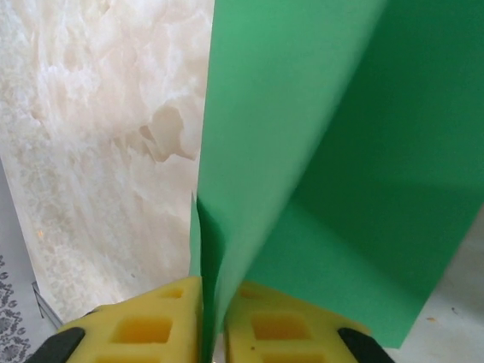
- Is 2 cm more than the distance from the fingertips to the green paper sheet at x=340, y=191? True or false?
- False.
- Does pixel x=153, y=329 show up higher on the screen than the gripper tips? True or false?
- False.
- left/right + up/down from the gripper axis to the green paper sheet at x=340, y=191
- Right by 3.8 cm and up by 2.2 cm.
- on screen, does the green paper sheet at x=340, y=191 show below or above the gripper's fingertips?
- Above.
